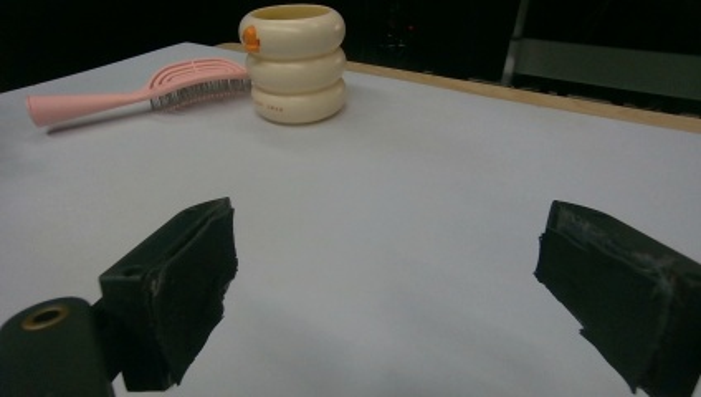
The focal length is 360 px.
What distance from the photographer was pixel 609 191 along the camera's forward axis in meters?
0.27

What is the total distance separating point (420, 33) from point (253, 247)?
192.3 cm

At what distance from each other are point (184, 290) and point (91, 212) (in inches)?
9.98

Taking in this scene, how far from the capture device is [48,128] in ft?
1.24

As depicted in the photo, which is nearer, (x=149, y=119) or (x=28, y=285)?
(x=28, y=285)

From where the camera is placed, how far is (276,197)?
0.901ft

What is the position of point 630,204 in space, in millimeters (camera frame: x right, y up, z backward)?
(204, -4, -257)

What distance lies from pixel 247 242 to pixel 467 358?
14.8 centimetres

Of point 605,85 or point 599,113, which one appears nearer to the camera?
point 599,113

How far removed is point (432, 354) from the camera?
17.3cm

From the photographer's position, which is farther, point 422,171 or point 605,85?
point 605,85

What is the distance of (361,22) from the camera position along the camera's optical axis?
5.280 feet

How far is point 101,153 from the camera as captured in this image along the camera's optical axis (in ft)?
1.09

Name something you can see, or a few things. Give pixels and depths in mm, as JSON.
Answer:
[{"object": "hairbrush", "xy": [149, 93], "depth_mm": 387}, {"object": "cup", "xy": [295, 63], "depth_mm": 330}]

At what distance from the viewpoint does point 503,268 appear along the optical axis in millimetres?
214

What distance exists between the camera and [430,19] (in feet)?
5.89

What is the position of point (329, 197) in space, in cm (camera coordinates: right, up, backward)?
(-1.5, 0.1, -27.3)

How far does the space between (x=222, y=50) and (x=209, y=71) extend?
232 millimetres
